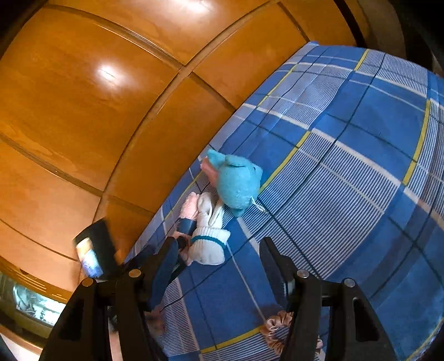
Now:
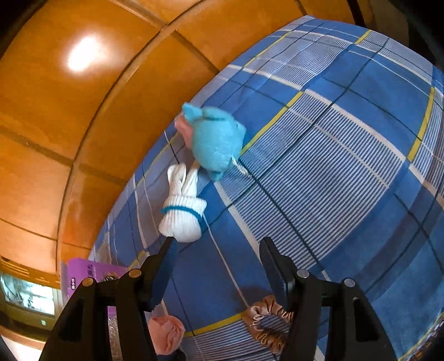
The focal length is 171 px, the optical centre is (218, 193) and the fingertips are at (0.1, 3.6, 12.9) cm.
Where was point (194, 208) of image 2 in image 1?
[219, 237]
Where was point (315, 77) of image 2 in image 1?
[321, 115]
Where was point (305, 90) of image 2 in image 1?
[312, 129]
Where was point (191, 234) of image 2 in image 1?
[216, 260]
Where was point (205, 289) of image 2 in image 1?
[229, 308]
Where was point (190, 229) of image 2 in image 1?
[215, 255]
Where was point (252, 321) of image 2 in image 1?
[268, 332]
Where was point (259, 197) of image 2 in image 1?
[274, 230]
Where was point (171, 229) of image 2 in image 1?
[199, 256]
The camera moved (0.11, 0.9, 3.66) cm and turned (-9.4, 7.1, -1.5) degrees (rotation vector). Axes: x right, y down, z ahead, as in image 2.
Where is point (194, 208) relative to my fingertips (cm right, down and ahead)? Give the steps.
Match in image 1: (219, 237)
Lens distortion: small
Corrected for the turn = (219, 237) rotated by (9.4, -7.1, 1.5) degrees = (197, 208)
Shift in x = 197 - 194 = 3 px, too small to triangulate
Estimated depth: about 19.3 cm
Right of the camera = (x - centre x) * depth / focal length = (194 - 218) * 19.3 / 171 = -2.7 cm
Down from the camera = (y - centre y) * depth / focal length = (208 - 193) * 19.3 / 171 = 1.7 cm
Offset = (right, down, depth) - fingertips = (-2.7, 1.7, 19.3) - (0.1, 3.6, 12.9) = (-2.8, -1.9, 6.4) cm
Between the fingers? no
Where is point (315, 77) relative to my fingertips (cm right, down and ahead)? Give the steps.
Match in image 1: (321, 115)
Lens distortion: too large to triangulate
Estimated depth: about 16.4 cm
Right of the camera: about 13.3 cm
Down from the camera: about -15.8 cm
Offset = (right, down, depth) - fingertips = (13.3, -15.8, 16.4) - (0.1, 3.6, 12.9) = (13.2, -19.4, 3.5) cm
Between the fingers? no
